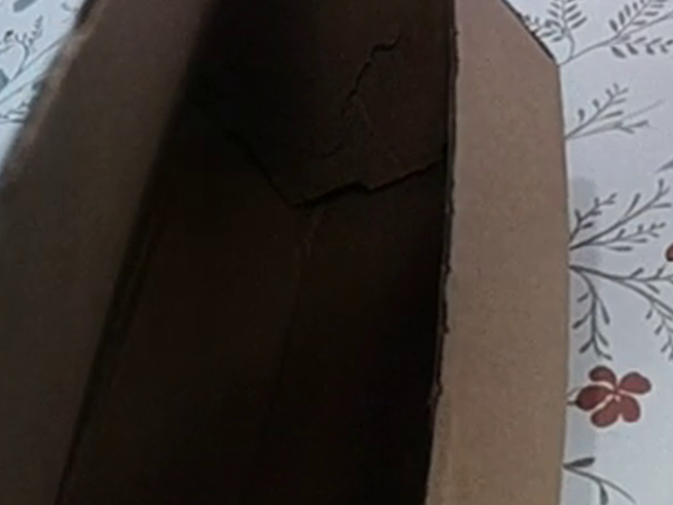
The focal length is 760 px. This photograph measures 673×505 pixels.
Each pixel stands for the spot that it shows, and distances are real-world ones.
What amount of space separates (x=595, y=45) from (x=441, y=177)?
0.097m

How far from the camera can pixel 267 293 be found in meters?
0.205

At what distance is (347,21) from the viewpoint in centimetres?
18.4

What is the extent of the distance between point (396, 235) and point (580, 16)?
0.128 meters

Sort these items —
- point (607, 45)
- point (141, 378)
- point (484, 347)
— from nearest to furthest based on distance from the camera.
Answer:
point (484, 347)
point (141, 378)
point (607, 45)

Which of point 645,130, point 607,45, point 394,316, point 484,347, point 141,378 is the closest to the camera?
point 484,347

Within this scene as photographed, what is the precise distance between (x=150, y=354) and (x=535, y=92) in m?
0.108

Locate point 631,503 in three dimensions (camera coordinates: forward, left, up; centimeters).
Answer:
(16.7, -7.2, -5.8)

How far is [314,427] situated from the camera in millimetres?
190

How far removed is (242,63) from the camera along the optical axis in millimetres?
192

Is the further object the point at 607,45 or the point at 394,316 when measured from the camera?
the point at 607,45

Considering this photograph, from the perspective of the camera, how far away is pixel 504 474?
11.7 centimetres

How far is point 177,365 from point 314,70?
8.2cm

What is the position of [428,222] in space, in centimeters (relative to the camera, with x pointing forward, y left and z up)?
(20.6, -2.5, 0.8)

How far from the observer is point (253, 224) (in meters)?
0.208

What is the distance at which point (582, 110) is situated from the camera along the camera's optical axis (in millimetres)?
243

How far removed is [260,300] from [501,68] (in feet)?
0.288

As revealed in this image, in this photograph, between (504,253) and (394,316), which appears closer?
(504,253)

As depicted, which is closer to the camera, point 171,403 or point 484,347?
point 484,347

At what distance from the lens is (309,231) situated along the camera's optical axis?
0.221 m

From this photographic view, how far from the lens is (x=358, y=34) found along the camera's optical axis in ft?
0.612

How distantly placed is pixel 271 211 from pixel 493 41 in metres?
0.082

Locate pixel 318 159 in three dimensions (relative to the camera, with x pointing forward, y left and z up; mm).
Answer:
(213, 5, 26)
